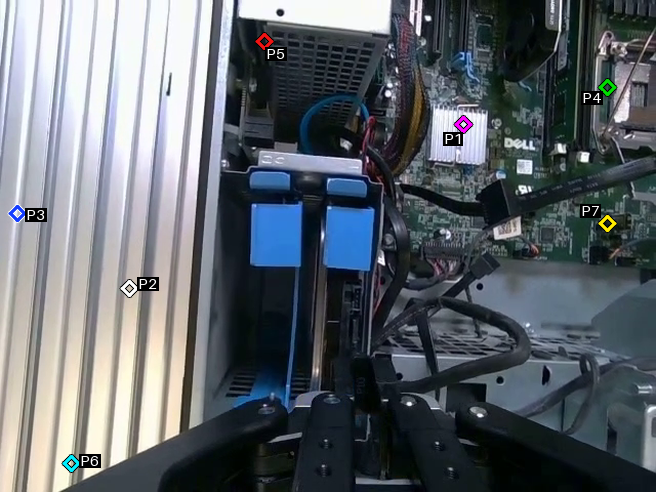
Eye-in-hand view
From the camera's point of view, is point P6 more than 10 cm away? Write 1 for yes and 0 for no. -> 1
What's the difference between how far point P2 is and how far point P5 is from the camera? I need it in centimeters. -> 13.6 cm
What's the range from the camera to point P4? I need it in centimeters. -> 32.7 cm
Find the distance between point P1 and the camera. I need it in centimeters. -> 31.0 cm
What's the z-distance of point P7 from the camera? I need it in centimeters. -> 31.7 cm
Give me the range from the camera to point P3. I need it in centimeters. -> 30.2 cm
